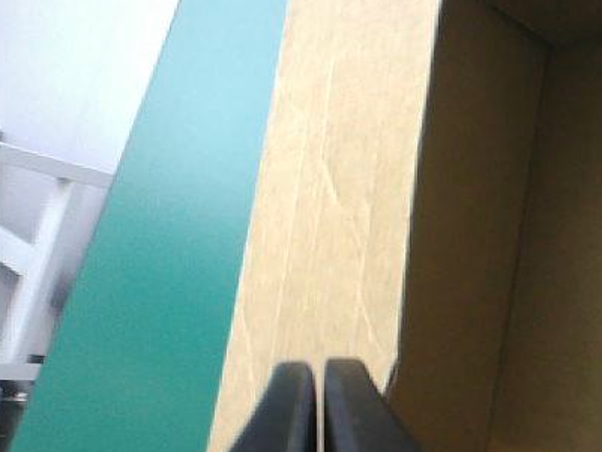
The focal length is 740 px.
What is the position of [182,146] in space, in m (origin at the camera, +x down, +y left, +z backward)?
(-0.067, 0.099, -0.621)

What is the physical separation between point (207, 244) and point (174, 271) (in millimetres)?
41

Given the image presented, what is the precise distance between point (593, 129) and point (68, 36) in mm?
2579

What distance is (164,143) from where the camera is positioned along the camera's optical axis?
64.0cm

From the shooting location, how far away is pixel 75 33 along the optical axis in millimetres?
2636

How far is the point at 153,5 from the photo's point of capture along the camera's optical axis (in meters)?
2.331

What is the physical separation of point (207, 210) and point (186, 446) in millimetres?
177

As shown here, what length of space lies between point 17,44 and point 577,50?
290.8 centimetres

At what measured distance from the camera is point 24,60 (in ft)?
9.385

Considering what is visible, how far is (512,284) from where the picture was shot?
1.254 ft

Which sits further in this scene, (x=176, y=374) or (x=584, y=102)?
(x=176, y=374)

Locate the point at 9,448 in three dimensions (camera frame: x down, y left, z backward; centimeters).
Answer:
(20.5, 26.8, -69.6)

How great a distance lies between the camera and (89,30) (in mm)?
2574

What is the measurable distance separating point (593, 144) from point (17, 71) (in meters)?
2.858

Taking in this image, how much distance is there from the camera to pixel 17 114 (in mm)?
2806

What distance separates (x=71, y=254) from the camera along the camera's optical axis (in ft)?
7.637

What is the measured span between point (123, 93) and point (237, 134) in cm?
186.5

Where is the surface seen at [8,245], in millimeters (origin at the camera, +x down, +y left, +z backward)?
(68, 1028, -2639)

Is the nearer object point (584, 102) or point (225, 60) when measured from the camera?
point (584, 102)

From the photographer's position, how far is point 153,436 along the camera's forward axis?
1.865 feet

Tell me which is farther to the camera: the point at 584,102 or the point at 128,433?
the point at 128,433
